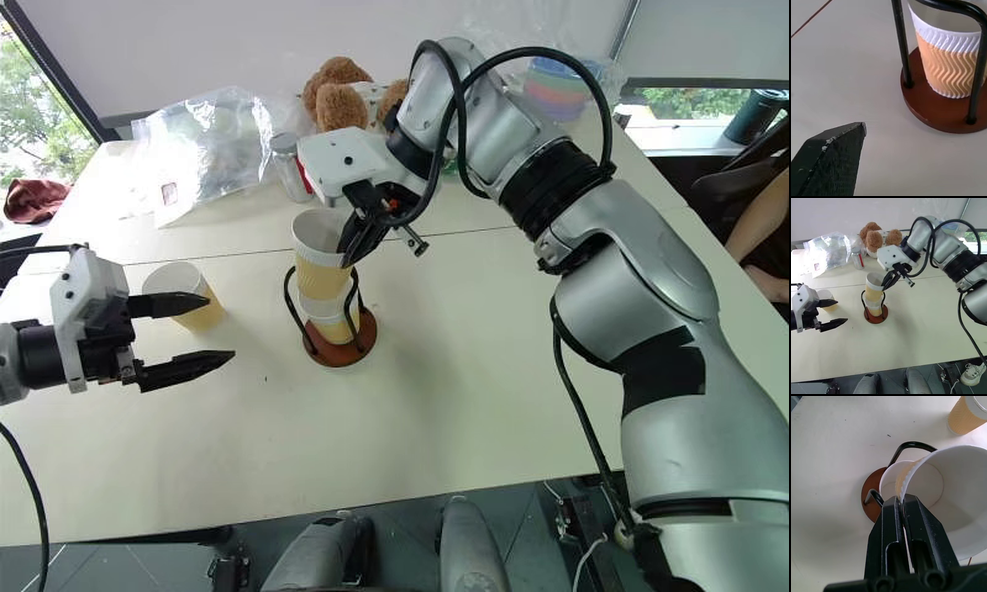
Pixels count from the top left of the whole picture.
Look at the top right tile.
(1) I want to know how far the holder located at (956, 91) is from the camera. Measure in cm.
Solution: Depth: 22.1 cm.
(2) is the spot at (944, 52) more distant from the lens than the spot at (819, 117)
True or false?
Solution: False
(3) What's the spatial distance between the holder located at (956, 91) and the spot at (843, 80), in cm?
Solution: Just about 10.5 cm.
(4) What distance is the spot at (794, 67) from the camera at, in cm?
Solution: Close to 28.7 cm.
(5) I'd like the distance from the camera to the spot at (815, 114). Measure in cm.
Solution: It's 25.6 cm away.
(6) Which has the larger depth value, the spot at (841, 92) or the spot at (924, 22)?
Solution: It's the spot at (841, 92).
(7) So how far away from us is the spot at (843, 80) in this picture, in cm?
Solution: Close to 27.0 cm.
